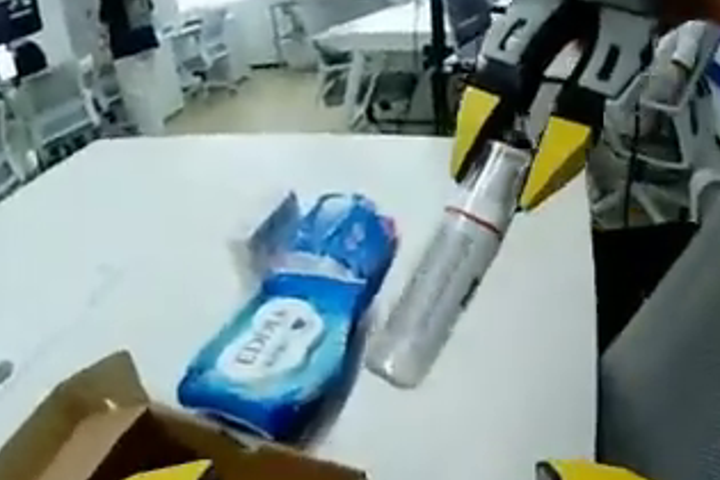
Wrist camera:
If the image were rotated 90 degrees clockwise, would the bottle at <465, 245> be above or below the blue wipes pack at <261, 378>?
below
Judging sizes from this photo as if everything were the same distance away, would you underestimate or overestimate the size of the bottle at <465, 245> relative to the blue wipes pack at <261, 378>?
overestimate
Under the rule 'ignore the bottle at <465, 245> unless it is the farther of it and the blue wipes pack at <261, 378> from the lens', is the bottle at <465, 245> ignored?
yes
